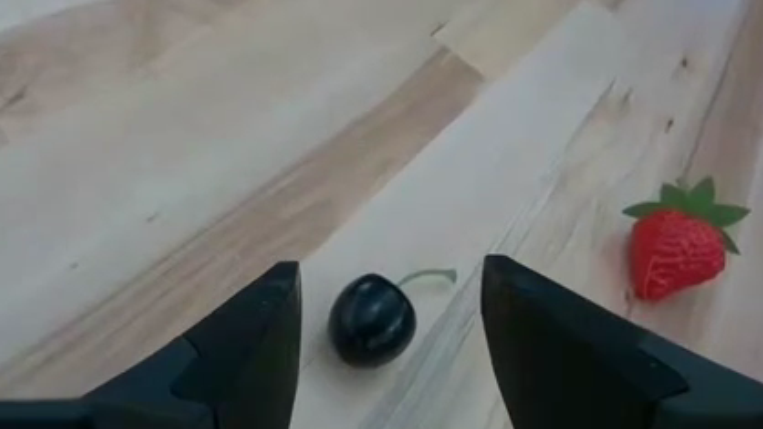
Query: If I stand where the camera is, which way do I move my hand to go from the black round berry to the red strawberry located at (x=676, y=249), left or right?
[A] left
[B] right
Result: [B]
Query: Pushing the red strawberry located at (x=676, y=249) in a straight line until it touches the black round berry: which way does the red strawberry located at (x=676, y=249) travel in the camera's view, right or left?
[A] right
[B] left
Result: [B]
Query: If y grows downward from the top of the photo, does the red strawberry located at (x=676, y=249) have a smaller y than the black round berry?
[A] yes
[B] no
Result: [A]
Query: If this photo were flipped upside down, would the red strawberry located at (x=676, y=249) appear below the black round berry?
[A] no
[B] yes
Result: [B]
